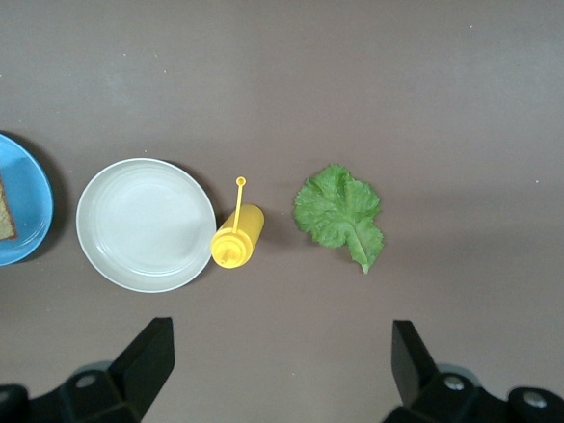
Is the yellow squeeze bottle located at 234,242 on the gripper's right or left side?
left
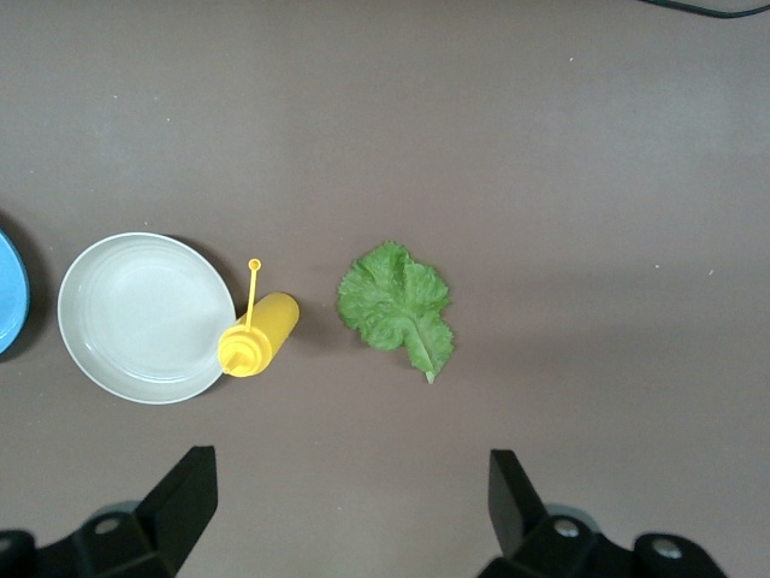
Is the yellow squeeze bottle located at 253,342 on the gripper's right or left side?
left
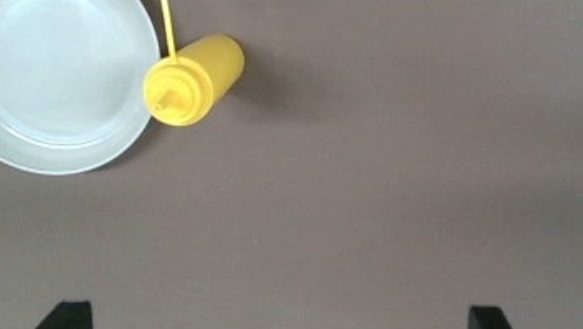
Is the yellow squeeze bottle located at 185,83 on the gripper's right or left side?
left
